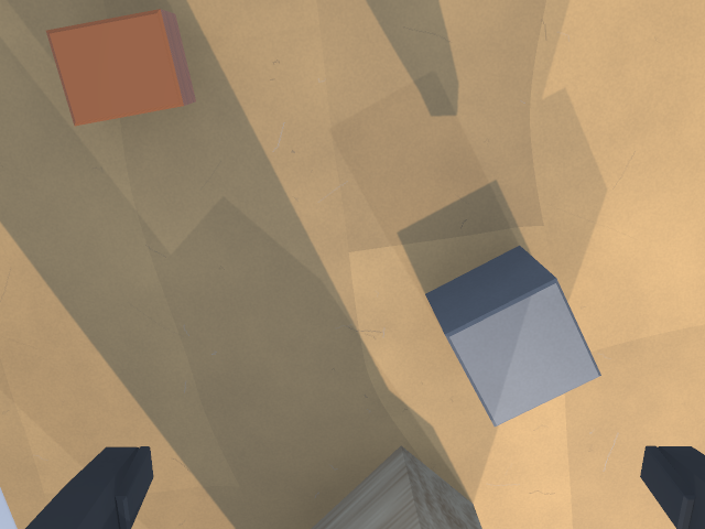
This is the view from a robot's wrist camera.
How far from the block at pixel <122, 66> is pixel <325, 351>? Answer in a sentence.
My estimate is 10.1 centimeters.

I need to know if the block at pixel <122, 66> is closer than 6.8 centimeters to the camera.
no

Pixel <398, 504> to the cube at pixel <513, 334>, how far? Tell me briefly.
Best guess: 6.5 centimeters.

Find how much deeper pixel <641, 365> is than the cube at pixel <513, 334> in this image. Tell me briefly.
Just about 4.2 centimeters.

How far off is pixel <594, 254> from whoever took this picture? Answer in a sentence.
It's 19.6 centimeters away.

